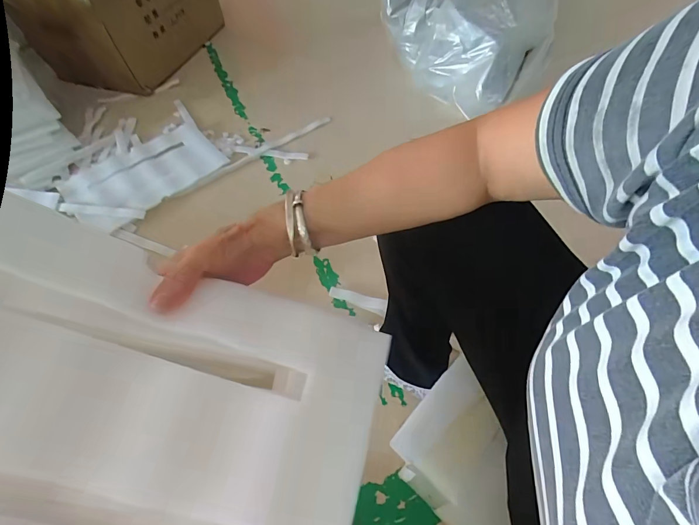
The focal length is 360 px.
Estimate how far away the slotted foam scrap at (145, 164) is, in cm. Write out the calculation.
Edges: (61, 210), (196, 123)
Real size ~ 40.5 cm
Apparent size = sqrt((196 - 61)**2 + (210 - 123)**2) = 161 px
Distance = focal length * real size / apparent size = 360 * 40.5 / 161 = 90.6 cm
